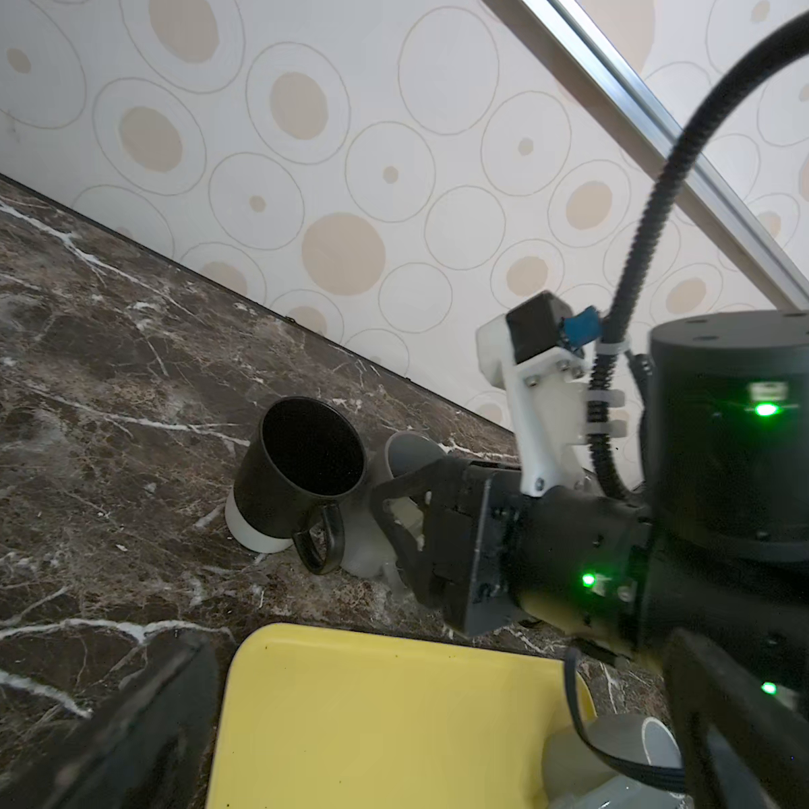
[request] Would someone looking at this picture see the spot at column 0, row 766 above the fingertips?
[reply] no
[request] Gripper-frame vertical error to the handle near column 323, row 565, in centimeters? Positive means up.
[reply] -16.1
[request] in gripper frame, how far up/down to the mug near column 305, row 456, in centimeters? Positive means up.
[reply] -13.1
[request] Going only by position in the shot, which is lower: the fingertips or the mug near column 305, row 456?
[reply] the fingertips
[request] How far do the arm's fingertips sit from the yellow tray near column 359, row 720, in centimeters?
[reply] 30.8
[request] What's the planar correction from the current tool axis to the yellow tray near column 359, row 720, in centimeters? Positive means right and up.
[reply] -5.9, -26.5
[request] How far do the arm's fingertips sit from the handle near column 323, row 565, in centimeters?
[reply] 26.2
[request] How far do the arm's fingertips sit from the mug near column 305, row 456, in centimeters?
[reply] 33.0
